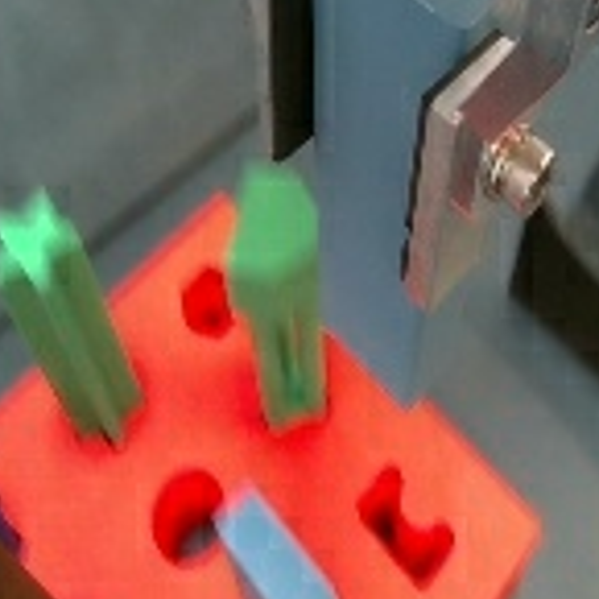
Seen from the camera, of the spot at pixel (22, 35) and the spot at pixel (340, 245) the further one is the spot at pixel (22, 35).
From where the picture was taken, the spot at pixel (121, 427) is about 0.325 m away.
The distance from the camera to the spot at pixel (411, 456) comes out to 0.313 m.
